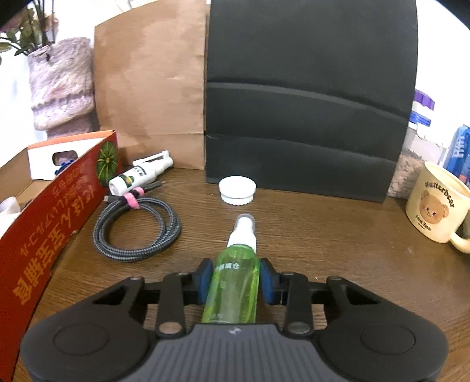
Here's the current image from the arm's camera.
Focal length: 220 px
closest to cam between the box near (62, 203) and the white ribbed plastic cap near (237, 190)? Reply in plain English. Measured from the camera, the closer of the box near (62, 203) and the white ribbed plastic cap near (237, 190) is the box.
